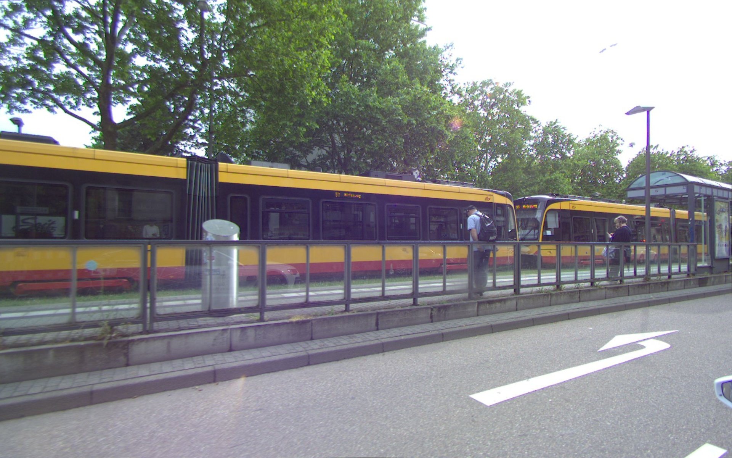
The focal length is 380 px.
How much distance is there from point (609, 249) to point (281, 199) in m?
9.88

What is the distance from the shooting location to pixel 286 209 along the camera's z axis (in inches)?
516

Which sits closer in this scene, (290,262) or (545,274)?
(545,274)

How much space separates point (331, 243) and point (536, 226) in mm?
10937

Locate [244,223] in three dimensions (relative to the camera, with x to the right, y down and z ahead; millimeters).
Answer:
(-3980, -253, 12013)

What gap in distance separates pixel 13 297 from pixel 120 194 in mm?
4320

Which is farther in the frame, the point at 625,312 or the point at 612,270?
the point at 612,270

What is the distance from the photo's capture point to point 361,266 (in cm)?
1214

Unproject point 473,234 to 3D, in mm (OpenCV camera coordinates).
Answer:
(1873, 49, 6734)

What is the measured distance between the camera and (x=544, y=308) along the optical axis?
660 centimetres

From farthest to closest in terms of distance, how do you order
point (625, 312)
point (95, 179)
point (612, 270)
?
point (612, 270) → point (95, 179) → point (625, 312)

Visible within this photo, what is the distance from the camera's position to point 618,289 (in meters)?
8.77

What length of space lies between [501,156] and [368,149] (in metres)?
38.1

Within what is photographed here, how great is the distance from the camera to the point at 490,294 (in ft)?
21.5

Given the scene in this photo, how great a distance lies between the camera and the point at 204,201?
971 centimetres

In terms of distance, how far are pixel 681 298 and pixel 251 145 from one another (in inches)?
1013

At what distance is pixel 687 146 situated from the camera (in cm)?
6181

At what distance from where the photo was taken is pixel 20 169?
25.7 feet

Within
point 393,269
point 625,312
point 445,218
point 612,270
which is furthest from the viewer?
point 445,218

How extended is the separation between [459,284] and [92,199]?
32.8 feet

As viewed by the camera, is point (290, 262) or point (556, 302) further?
point (290, 262)

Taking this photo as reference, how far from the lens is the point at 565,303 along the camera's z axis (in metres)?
7.03

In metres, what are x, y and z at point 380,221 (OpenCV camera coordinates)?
(0.39, -0.33, 12.43)
